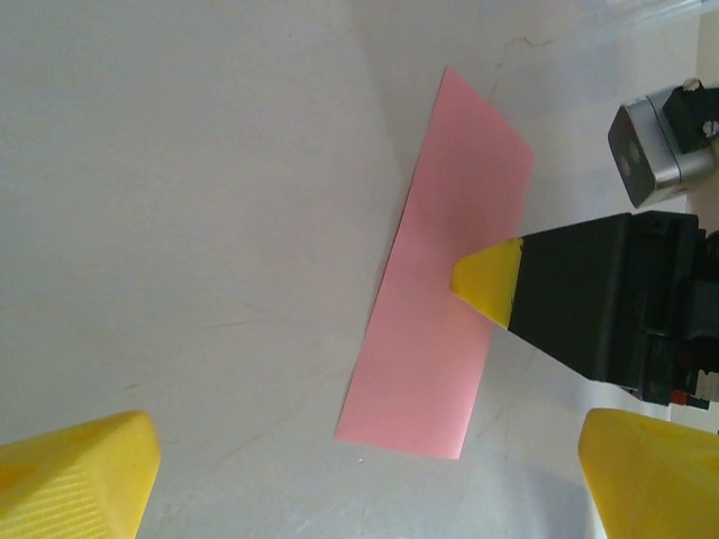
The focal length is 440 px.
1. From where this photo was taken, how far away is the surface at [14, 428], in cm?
~12 centimeters
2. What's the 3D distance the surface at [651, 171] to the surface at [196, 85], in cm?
~18 centimeters
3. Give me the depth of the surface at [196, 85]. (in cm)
~15 centimeters
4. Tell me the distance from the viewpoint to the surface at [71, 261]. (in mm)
~125 millimeters
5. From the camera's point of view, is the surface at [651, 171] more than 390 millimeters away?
no
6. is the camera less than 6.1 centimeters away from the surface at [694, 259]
no
